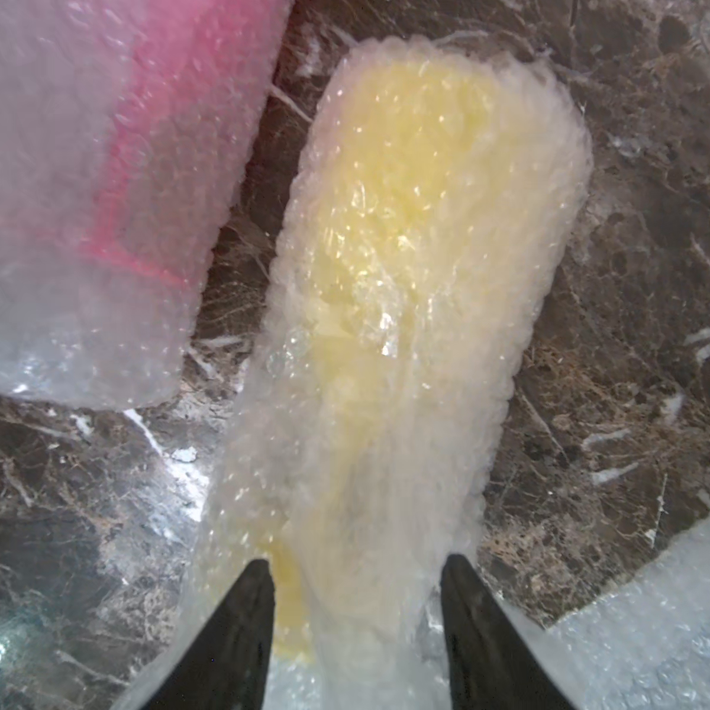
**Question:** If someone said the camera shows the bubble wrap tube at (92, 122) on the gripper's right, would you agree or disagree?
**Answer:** Disagree

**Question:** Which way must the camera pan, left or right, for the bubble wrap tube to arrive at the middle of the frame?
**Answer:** Left

